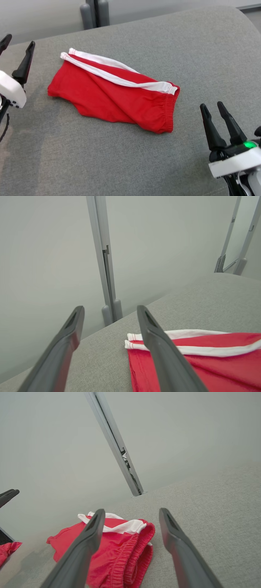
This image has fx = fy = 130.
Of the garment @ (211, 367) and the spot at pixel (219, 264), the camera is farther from the spot at pixel (219, 264).
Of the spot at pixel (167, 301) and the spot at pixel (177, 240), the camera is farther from the spot at pixel (177, 240).
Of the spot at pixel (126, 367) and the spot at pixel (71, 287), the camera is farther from the spot at pixel (71, 287).
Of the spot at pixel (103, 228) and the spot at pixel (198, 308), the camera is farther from the spot at pixel (103, 228).
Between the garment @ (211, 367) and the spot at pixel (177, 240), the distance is 0.68 m.
